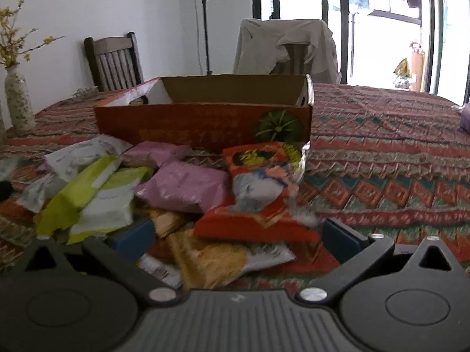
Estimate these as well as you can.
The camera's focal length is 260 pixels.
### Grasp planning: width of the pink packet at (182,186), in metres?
About 0.073 m

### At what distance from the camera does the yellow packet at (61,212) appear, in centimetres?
About 16.6 cm

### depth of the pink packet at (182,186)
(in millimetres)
About 229 mm

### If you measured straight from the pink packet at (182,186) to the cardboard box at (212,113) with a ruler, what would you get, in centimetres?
About 12.1 cm

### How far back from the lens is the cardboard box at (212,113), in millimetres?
About 316 mm

